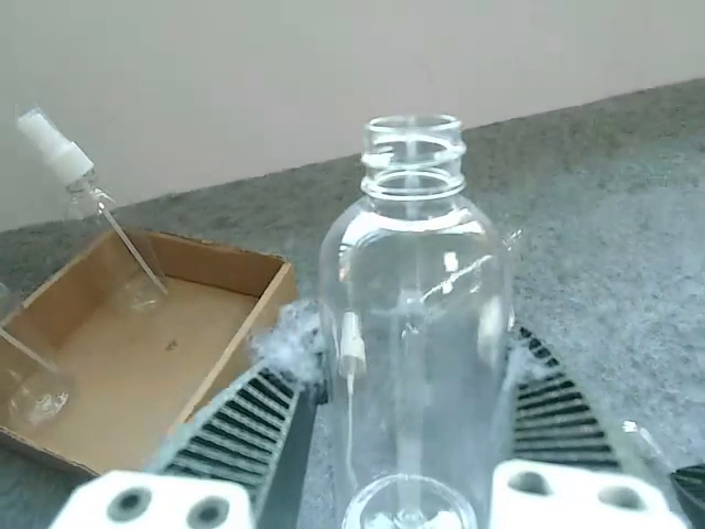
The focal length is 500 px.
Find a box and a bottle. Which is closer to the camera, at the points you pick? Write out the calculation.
Box: at (145, 369), depth: about 31.7 cm
Bottle: at (414, 269), depth: about 10.5 cm
Depths: 10.5 < 31.7
Closer: bottle
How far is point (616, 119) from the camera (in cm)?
50.5
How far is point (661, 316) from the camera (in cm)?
31.6
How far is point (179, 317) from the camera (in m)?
0.348
